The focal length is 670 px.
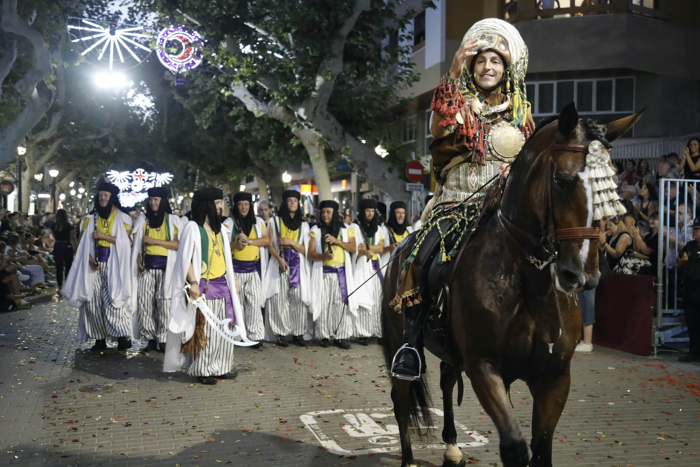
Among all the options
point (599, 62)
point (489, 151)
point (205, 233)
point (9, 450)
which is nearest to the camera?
point (489, 151)

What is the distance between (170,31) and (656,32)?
16395mm

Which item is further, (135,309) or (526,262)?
(135,309)

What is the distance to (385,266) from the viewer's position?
18.8ft

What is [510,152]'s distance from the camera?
4375mm

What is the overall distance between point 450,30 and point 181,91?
19.0m

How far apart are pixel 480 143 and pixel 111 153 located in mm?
47953

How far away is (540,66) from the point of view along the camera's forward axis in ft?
77.9

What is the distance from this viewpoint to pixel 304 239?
11.6 metres

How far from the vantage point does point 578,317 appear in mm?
3695

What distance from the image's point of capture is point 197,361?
8.36 m

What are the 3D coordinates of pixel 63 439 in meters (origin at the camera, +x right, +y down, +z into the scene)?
(-2.52, 1.81, 5.93)

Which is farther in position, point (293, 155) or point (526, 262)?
point (293, 155)

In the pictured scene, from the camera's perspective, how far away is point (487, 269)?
12.1 feet

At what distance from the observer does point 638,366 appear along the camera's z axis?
967cm

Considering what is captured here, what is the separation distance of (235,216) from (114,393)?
393cm

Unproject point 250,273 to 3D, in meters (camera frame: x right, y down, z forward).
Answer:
(-1.60, 0.65, 10.78)

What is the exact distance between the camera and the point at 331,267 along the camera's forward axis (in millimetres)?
11745

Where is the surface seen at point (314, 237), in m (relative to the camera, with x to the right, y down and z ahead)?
(-0.61, 0.07, 11.63)

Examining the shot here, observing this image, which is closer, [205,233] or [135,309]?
[205,233]

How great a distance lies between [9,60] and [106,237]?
11056 millimetres

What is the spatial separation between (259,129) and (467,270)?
839 inches

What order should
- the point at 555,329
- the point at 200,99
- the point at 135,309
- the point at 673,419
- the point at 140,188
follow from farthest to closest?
the point at 140,188 → the point at 200,99 → the point at 135,309 → the point at 673,419 → the point at 555,329
